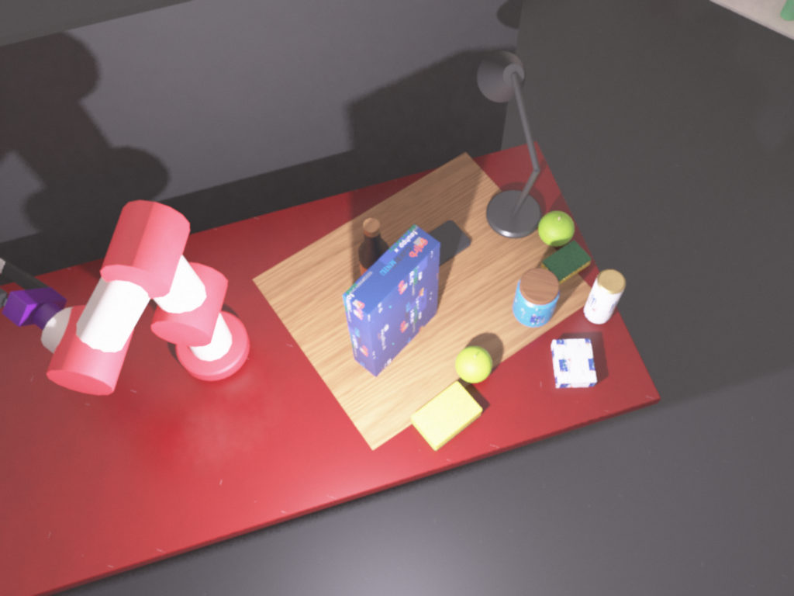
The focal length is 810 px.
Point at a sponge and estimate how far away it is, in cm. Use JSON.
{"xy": [446, 415], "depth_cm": 148.1}
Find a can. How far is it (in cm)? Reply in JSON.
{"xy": [604, 296], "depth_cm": 149.0}
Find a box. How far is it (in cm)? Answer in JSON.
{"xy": [393, 299], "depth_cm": 135.7}
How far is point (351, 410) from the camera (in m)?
1.525
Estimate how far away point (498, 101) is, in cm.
157.7
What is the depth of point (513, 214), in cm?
168.9
